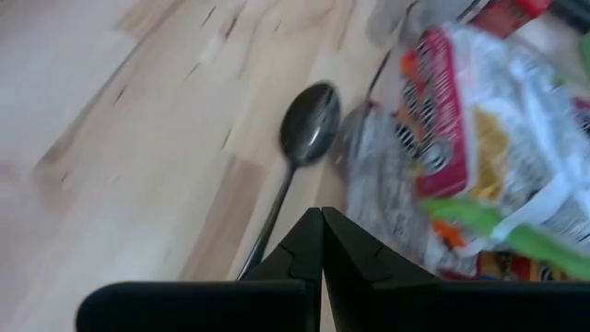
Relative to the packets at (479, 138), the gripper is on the left.
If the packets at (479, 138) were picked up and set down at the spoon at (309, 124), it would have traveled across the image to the left.
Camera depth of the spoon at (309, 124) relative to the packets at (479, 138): farther.
